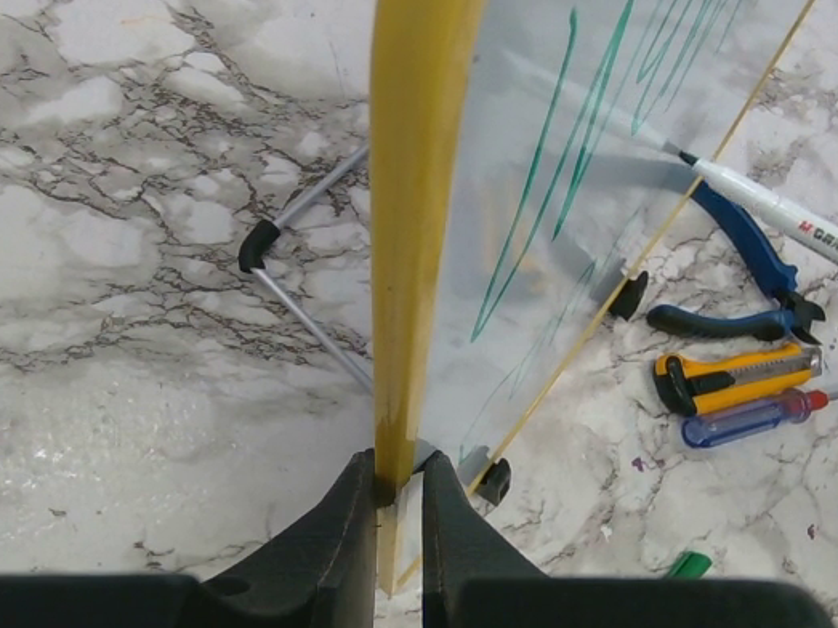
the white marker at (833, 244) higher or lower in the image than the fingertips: higher
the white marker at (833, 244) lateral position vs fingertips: right 13.8 cm
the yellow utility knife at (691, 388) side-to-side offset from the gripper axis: right 16.0 cm
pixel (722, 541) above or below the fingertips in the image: below
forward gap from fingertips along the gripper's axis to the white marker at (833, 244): 8.4 cm
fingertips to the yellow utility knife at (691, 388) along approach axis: 15.6 cm
